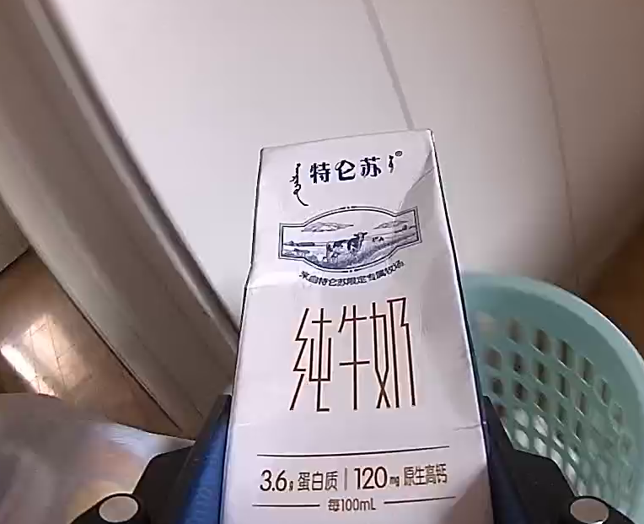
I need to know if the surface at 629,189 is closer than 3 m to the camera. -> yep
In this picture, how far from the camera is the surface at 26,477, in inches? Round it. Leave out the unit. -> 13
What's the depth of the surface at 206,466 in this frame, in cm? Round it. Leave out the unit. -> 9
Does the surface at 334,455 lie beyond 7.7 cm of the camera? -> yep
